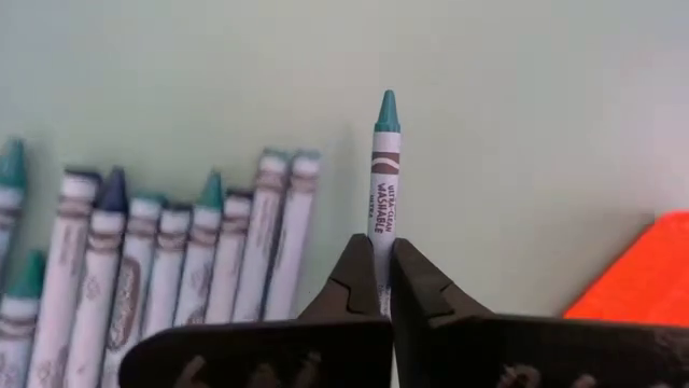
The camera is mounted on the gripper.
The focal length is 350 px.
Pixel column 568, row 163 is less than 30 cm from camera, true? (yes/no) Yes.
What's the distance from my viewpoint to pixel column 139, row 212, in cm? 10 cm.
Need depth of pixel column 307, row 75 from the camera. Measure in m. 0.12 m.
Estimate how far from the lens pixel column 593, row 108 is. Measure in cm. 16 cm.
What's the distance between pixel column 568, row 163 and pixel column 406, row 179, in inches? 3 in.
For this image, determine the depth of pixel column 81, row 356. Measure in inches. 4 in.
